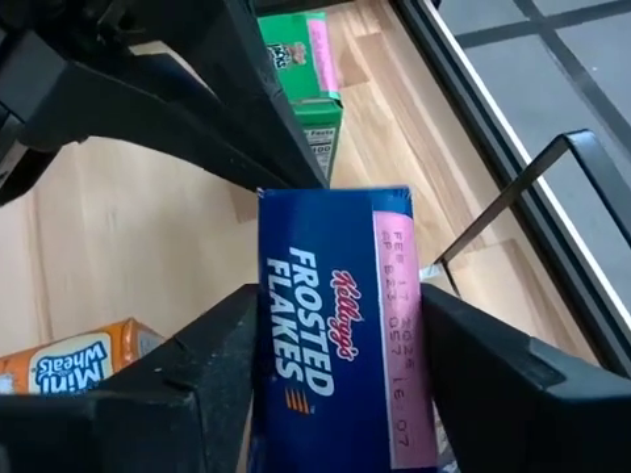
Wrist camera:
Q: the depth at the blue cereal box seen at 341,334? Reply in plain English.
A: About 9.2 cm.
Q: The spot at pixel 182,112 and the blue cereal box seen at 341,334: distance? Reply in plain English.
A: Somewhere around 7.2 cm.
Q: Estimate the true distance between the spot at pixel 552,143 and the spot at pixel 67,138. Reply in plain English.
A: Best guess: 15.9 cm.
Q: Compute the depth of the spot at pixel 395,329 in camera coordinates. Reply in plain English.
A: It's 9.2 cm away.
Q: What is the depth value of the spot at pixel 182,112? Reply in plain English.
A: Close to 11.5 cm.
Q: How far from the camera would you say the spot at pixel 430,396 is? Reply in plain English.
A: 9.2 cm from the camera.
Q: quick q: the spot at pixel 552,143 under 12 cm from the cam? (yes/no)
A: No.
